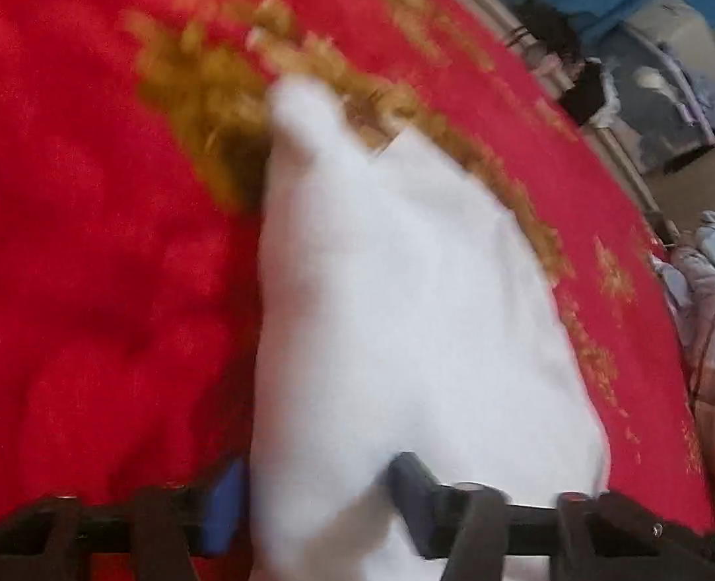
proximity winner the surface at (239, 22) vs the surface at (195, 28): the surface at (195, 28)
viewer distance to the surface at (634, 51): 187cm
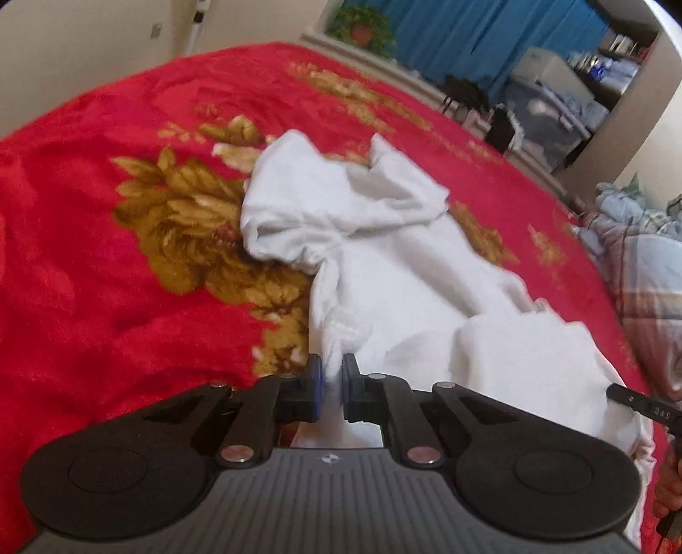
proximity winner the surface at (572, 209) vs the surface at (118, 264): the surface at (118, 264)
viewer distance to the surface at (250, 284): 20cm
